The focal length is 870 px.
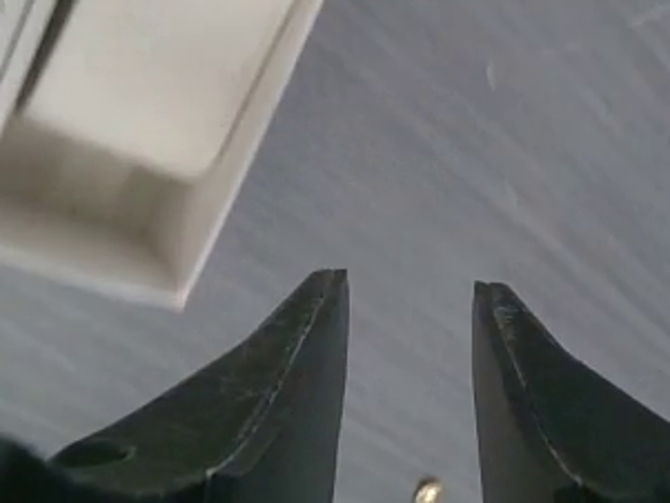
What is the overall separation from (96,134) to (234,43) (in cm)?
3.7

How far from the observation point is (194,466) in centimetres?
7.1

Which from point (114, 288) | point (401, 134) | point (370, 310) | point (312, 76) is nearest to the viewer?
point (114, 288)

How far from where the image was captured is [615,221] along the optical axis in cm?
36.2

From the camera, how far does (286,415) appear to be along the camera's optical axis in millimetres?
88

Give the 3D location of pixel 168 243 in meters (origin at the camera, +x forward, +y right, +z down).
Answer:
(0.212, -0.039, -0.002)

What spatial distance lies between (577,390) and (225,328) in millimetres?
227

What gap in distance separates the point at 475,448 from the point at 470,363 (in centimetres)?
4.2

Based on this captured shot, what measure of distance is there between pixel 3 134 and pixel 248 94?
5.4cm

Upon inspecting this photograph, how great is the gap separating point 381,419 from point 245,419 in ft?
0.884

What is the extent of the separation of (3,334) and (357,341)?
0.401 ft

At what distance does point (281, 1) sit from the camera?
7.72 inches

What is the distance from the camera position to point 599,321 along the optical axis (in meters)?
0.378

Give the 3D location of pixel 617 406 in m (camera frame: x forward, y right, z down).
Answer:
(0.088, 0.029, 0.016)

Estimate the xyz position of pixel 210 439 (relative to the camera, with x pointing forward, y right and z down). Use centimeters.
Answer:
(8.0, -1.1, 1.7)

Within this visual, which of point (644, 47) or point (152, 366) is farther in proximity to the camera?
point (644, 47)

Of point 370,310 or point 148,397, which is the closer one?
point 148,397

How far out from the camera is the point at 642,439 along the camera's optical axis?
3.04 inches

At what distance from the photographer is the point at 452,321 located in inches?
13.65

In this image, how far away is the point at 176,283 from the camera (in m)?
0.203

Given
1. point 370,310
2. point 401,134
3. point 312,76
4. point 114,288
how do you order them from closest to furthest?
point 114,288, point 312,76, point 401,134, point 370,310

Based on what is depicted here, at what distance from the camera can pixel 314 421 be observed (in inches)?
4.19

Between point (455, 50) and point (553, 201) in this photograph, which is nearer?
point (455, 50)
